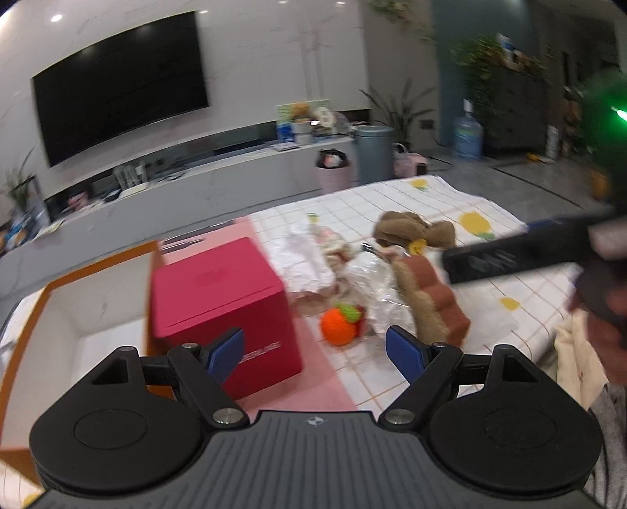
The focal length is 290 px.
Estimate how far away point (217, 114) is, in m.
1.72
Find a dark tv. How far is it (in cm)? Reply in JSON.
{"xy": [140, 76], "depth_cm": 130.3}
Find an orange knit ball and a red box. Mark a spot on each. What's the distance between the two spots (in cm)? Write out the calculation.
Orange knit ball: at (336, 329), depth: about 32.2 cm
Red box: at (218, 289), depth: about 24.9 cm
Gap across the image: about 12.0 cm
Depth gap = 32.2 - 24.9 = 7.3 cm
Total distance = sqrt(gap across the image^2 + depth gap^2) = sqrt(12.0^2 + 7.3^2) = 14.0 cm
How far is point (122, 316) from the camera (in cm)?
39.0
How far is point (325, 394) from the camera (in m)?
0.28
